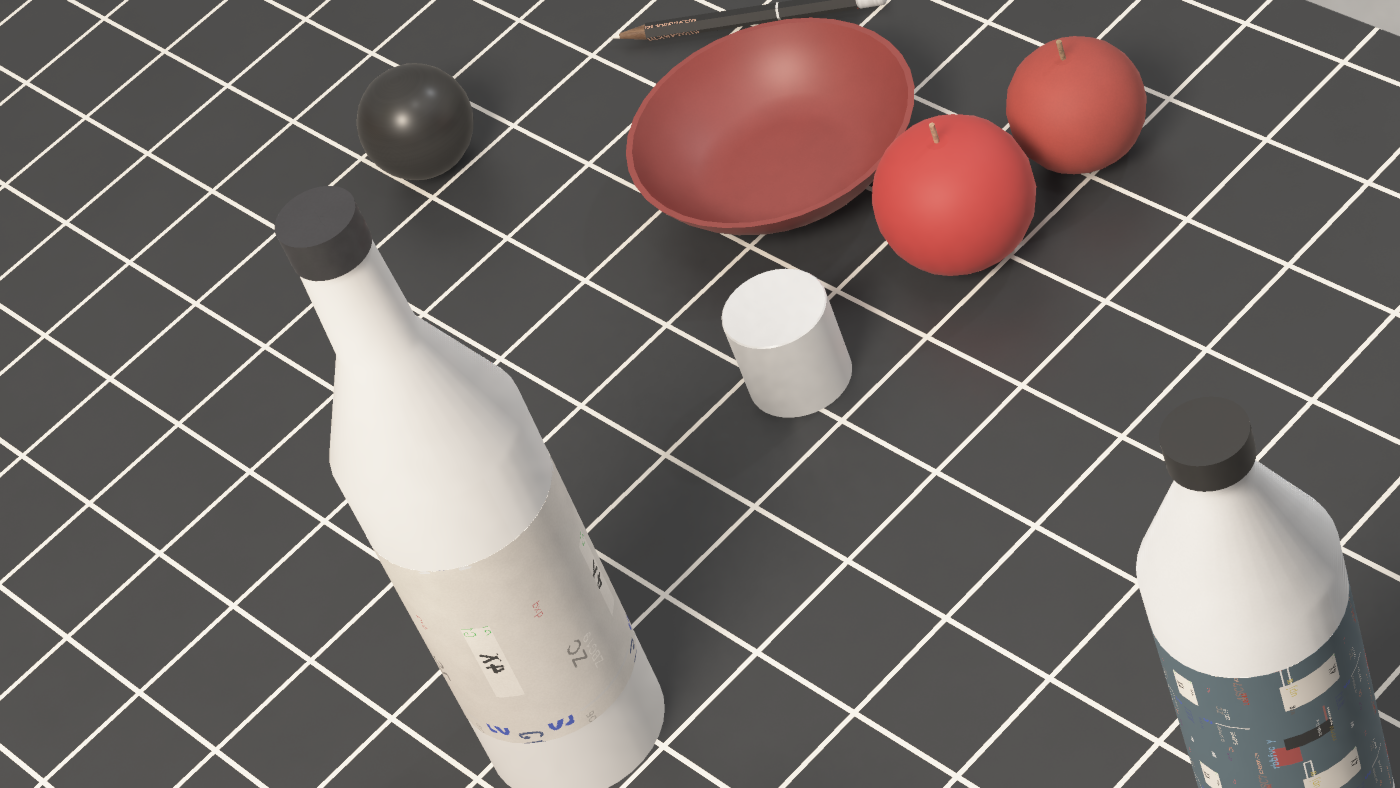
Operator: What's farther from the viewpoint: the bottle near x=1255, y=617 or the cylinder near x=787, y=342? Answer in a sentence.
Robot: Out of the bottle near x=1255, y=617 and the cylinder near x=787, y=342, the one further from the camera is the cylinder.
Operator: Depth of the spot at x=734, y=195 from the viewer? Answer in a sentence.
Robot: In camera coordinates, the spot at x=734, y=195 has a depth of 154 centimeters.
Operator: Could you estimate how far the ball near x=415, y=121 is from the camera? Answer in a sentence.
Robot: The range from the camera to the ball near x=415, y=121 is 158 centimeters.
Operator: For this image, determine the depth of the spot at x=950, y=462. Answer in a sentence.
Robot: In camera coordinates, the spot at x=950, y=462 has a depth of 140 centimeters.
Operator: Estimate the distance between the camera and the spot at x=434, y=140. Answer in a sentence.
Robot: The distance from the camera to the spot at x=434, y=140 is 158 centimeters.
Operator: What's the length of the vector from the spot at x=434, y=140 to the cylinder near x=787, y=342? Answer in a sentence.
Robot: The spot at x=434, y=140 and the cylinder near x=787, y=342 sit about 26 centimeters from each other.
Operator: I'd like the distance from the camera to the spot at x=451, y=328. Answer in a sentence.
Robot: The spot at x=451, y=328 lies at roughly 154 centimeters from the camera.
